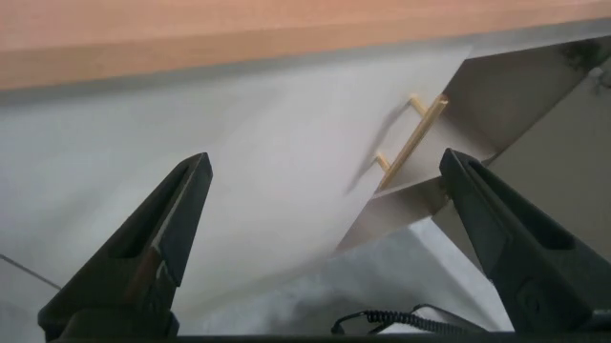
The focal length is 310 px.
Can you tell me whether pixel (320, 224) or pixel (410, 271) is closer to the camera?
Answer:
pixel (320, 224)
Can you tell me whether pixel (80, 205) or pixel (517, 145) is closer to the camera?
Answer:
pixel (80, 205)
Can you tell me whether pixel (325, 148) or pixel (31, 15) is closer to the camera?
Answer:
pixel (31, 15)
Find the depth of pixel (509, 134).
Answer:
approximately 65.2 centimetres
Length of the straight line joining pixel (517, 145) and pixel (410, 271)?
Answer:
approximately 50.4 centimetres
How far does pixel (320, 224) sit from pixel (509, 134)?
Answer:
approximately 47.9 centimetres
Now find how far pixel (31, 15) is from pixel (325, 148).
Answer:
approximately 21.7 centimetres
